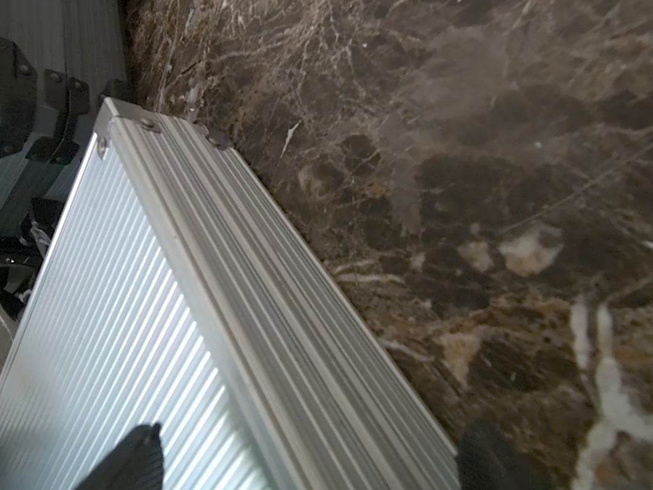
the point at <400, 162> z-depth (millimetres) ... 151
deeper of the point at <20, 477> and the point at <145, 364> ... point at <20, 477>
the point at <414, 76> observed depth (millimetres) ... 149
